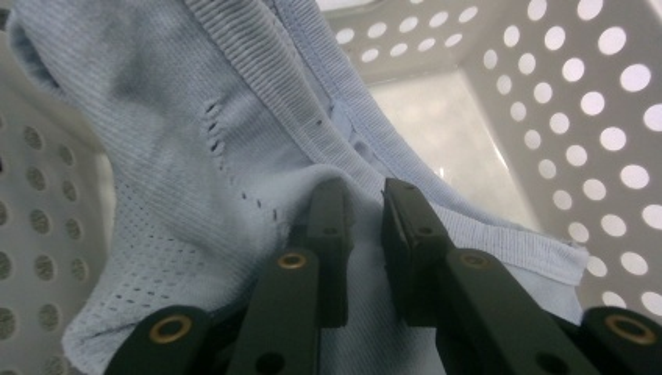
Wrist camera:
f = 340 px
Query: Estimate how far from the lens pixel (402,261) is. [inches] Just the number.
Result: 3.2
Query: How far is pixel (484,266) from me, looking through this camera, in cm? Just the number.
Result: 6.9
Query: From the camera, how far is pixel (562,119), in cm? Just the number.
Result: 13.9
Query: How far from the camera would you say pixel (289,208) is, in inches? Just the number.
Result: 3.6
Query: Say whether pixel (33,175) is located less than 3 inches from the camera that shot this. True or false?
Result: False
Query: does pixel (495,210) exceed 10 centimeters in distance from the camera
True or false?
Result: True
